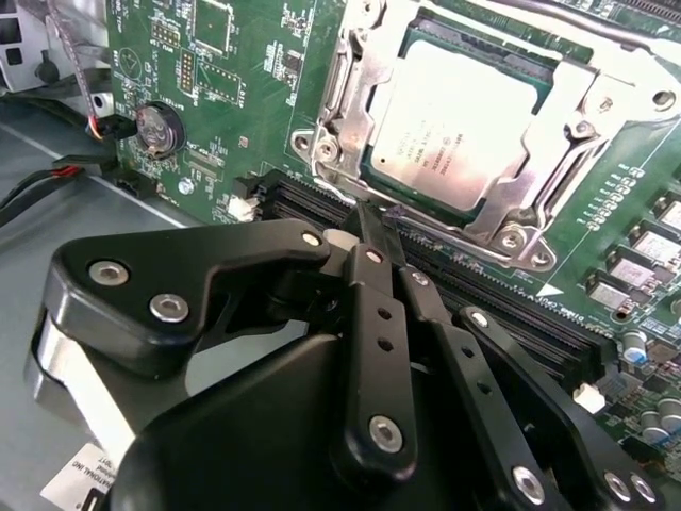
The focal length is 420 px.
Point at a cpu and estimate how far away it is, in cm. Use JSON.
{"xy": [451, 122], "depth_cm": 12.4}
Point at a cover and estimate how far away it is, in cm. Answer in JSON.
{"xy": [575, 112], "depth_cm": 11.0}
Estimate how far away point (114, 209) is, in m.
0.200
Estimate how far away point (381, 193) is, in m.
0.149
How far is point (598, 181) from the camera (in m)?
0.122
